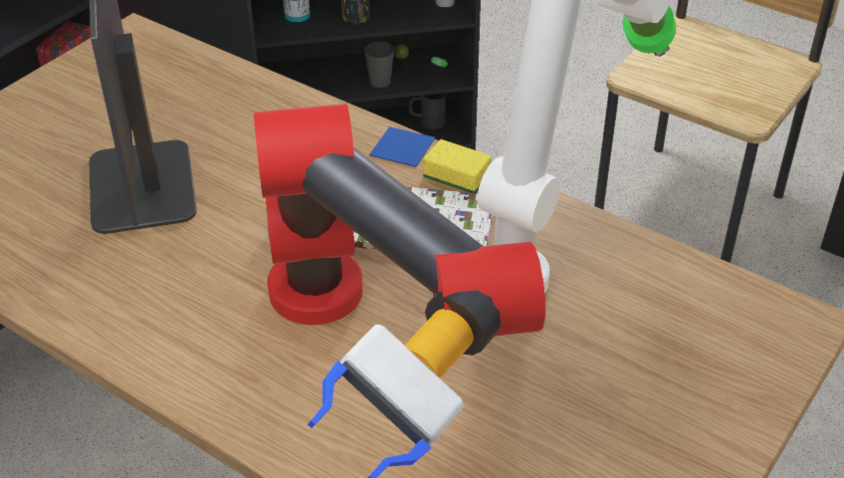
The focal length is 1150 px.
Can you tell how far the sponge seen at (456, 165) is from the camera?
About 1.92 m.
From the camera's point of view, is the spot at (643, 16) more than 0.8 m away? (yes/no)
Yes.
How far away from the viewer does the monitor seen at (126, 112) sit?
About 1.80 m.
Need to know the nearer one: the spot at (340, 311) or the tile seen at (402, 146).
The spot at (340, 311).
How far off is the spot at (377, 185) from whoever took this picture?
About 1.40 m.
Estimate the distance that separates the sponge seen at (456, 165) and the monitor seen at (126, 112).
About 0.54 m.
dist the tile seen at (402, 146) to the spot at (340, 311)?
About 0.43 m.
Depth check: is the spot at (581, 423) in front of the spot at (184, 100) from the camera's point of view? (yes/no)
Yes.
